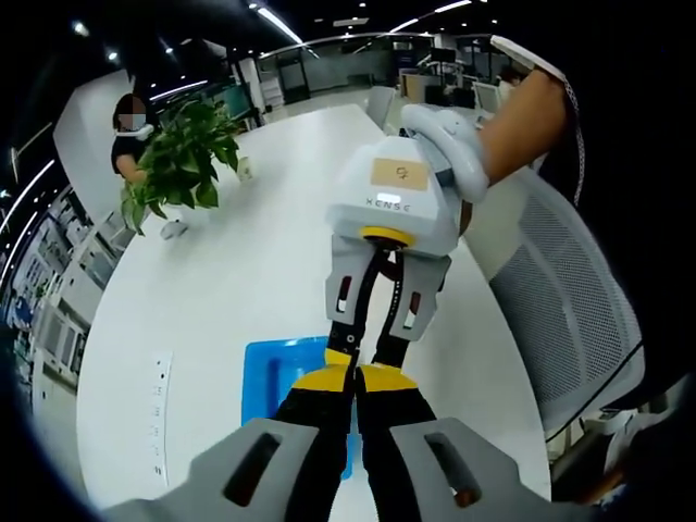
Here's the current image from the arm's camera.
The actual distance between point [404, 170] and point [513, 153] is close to 15.8 centimetres.
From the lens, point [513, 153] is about 16.1 centimetres away.
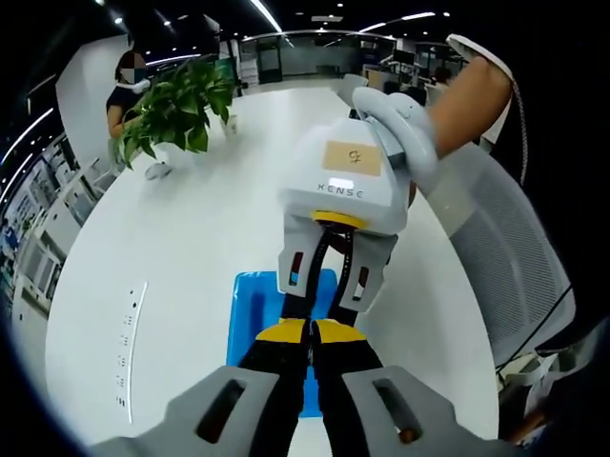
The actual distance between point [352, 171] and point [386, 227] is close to 3.4 centimetres.
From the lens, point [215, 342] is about 21.9 centimetres away.
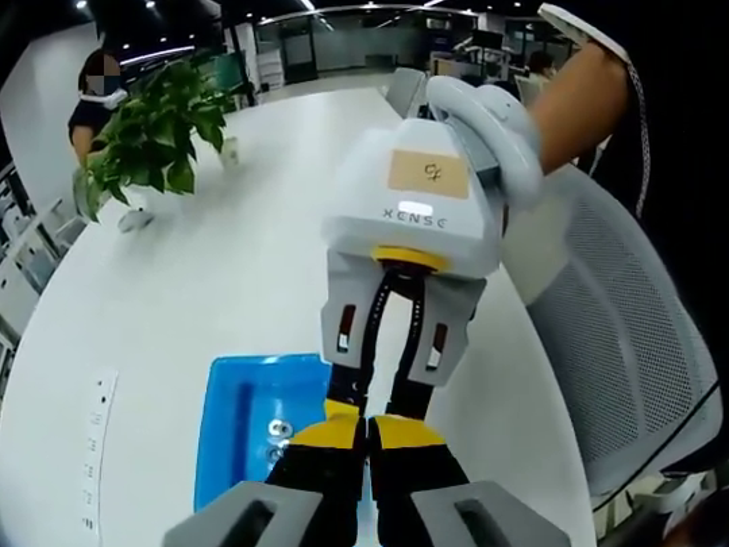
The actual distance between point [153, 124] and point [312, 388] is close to 50.6 centimetres.
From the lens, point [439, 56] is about 394.4 centimetres away.
